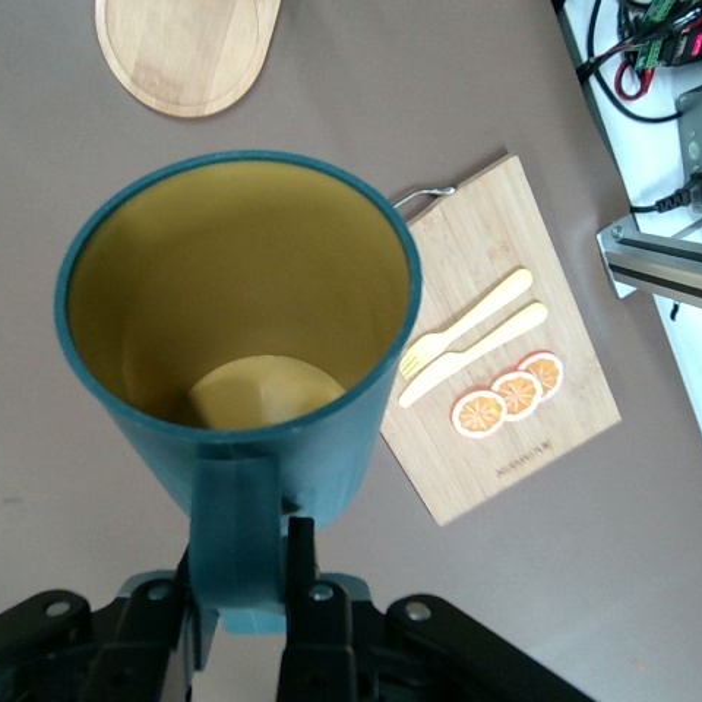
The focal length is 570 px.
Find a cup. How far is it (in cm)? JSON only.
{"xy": [237, 296], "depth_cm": 18.0}
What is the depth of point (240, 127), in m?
0.492
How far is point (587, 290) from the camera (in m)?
0.593
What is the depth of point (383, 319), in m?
0.149
